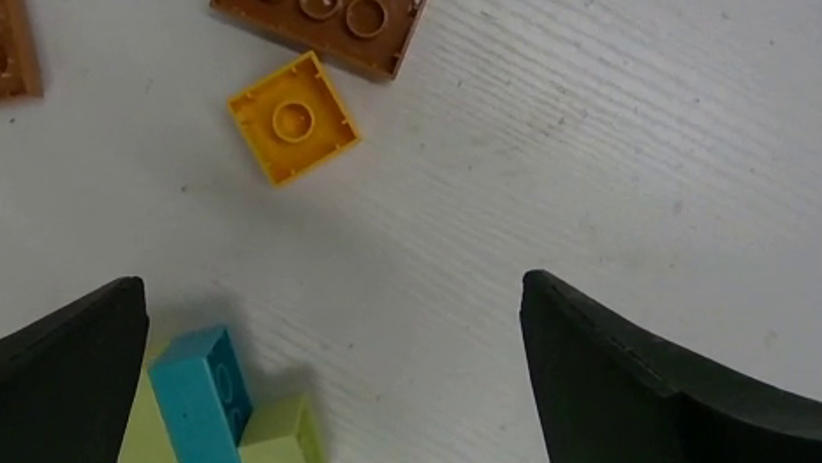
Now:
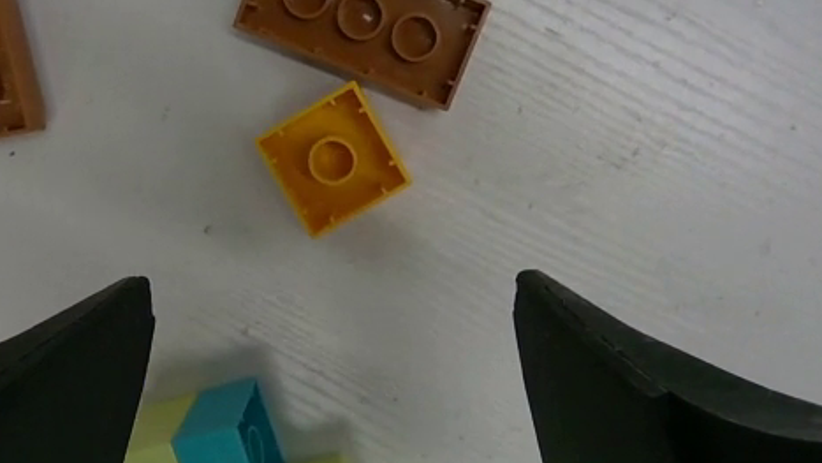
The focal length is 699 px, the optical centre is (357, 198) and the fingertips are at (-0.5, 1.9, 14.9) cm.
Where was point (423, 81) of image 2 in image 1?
[373, 55]
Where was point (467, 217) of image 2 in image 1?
[413, 177]
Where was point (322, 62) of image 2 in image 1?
[286, 37]
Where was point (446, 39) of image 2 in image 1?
[393, 19]
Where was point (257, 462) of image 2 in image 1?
[226, 395]
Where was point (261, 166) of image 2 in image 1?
[231, 124]
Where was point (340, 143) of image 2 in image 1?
[300, 105]
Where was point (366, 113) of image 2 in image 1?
[323, 79]
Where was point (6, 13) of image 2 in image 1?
out of view
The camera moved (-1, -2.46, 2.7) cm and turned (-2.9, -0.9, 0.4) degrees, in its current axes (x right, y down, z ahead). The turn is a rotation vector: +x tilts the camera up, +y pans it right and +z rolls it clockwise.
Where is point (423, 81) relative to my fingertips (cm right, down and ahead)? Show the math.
Same point in image 1: (373, 55)
Lens distortion: small
With the camera's turn undone = (373, 55) rotated by (2.9, 0.9, -0.4) degrees = (383, 17)
Parallax in y = 17 - 81 = -64 px
Pixels from centre = 17 - 198 = -181 px
Depth = (focal length * move down - pixels from centre * move ahead) / parallax = (699 * (-2.46) - (-181) * 2.7) / (-64) = (-1719.54 - (-488.7)) / (-64) = -1230.84 / (-64) = 19.2 cm
Right of the camera = (x - centre x) * depth / focal length = (423 - 357) * 19.2 / 699 = 1.8 cm
Down from the camera = (y - centre y) * depth / focal length = (81 - 198) * 19.2 / 699 = -3.2 cm
From the fingertips = (right, down, depth) - fingertips = (1.8, -3.2, 19.2) - (-0.5, 1.9, 14.9) = (2.3, -5.1, 4.3) cm
Between the fingers? no
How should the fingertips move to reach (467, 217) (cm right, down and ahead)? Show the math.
Same point in image 1: (413, 177)
Lens distortion: small
With the camera's turn undone = (413, 177) rotated by (2.9, 0.9, -0.4) degrees = (424, 141)
Parallax in y = 141 - 217 = -76 px
Pixels from centre = 141 - 198 = -57 px
Depth = (focal length * move down - pixels from centre * move ahead) / parallax = (699 * (-2.46) - (-57) * 2.7) / (-76) = (-1719.54 - (-153.9)) / (-76) = -1565.64 / (-76) = 20.6 cm
Right of the camera = (x - centre x) * depth / focal length = (467 - 357) * 20.6 / 699 = 3.2 cm
Down from the camera = (y - centre y) * depth / focal length = (217 - 198) * 20.6 / 699 = 0.6 cm
From the fingertips = (right, down, depth) - fingertips = (3.2, 0.6, 20.6) - (-0.5, 1.9, 14.9) = (3.7, -1.3, 5.7) cm
Between the fingers? no
